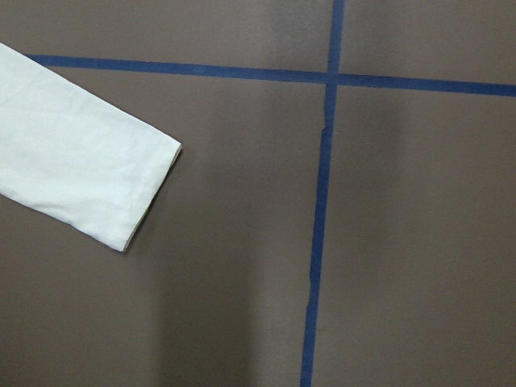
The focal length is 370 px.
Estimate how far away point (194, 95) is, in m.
0.346
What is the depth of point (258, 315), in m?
0.343
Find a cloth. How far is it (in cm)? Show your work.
Position in the image: (81, 161)
Edges: (30, 206), (91, 94)
Span in pixels = √((91 − 30)² + (206 − 94)²) = 128 px
Actual span ≈ 12.2 cm
Depth = focal length × actual span / span in pixels = 370 × 12.2 / 128 = 35.3 cm
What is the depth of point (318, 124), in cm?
33.7
